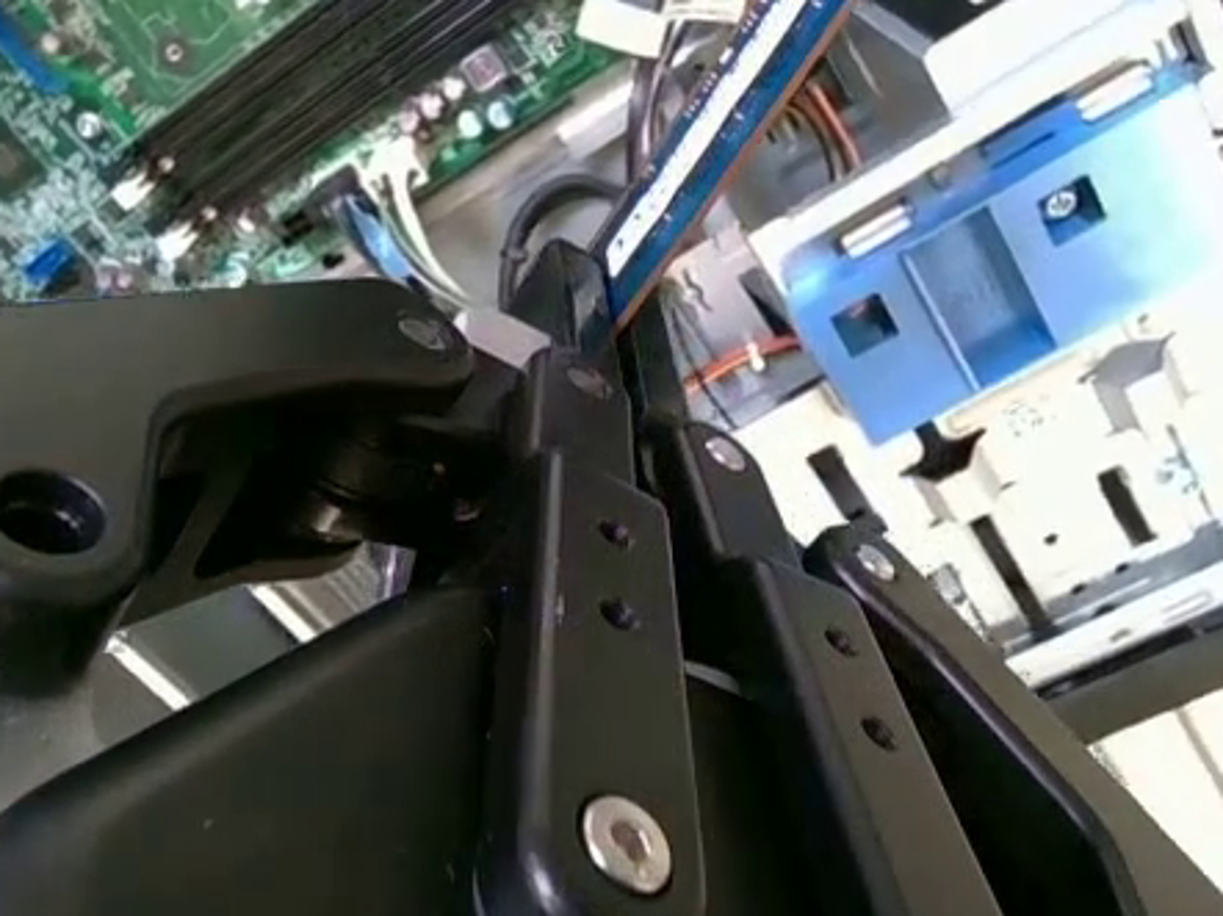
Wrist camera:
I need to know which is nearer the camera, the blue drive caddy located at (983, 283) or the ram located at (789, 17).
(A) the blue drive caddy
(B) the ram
(B) the ram

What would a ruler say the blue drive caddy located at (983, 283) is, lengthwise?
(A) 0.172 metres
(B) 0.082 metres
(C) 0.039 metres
(B) 0.082 metres

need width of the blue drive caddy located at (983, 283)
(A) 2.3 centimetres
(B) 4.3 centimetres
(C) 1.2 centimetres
(B) 4.3 centimetres

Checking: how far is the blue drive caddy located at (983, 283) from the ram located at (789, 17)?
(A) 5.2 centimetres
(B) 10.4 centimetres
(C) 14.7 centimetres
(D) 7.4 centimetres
(B) 10.4 centimetres

